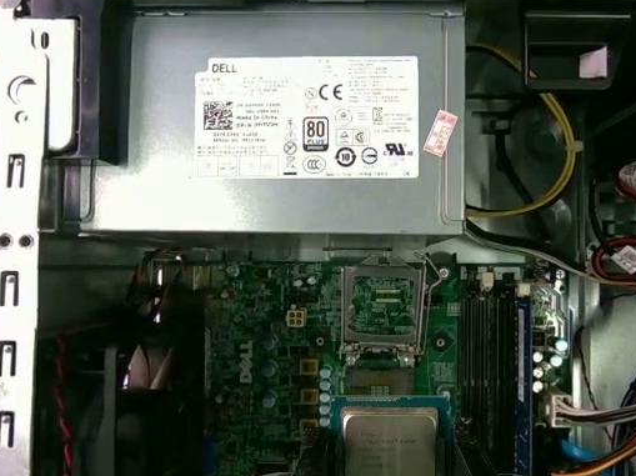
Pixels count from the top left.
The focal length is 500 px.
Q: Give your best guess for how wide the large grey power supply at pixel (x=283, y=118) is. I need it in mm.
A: Something like 79 mm.
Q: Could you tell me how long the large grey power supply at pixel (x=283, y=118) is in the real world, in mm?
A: It's 116 mm long.
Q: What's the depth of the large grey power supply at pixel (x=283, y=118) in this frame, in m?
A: The depth is 0.171 m.
